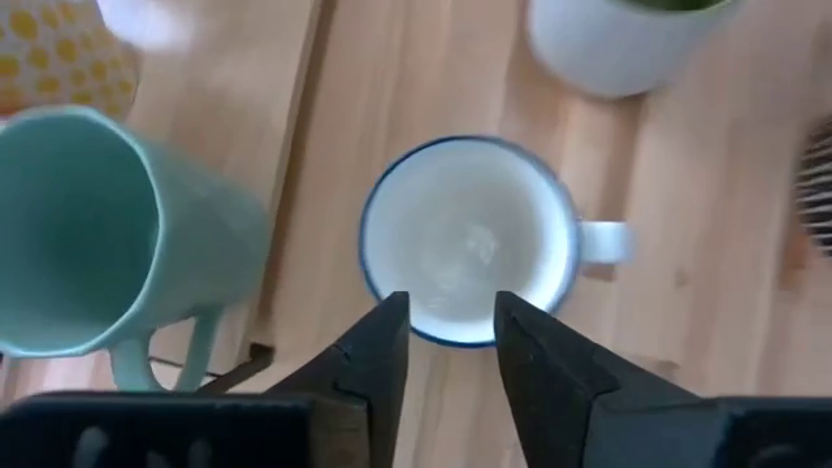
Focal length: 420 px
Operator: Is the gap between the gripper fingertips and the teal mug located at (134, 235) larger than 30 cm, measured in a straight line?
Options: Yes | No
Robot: No
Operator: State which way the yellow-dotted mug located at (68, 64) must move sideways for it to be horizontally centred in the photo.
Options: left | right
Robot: right
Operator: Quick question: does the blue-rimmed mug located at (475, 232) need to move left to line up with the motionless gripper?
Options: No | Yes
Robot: Yes
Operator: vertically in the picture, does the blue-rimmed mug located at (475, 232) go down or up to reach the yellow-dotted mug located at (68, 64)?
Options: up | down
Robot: up
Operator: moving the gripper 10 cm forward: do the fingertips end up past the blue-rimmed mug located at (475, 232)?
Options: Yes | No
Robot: Yes
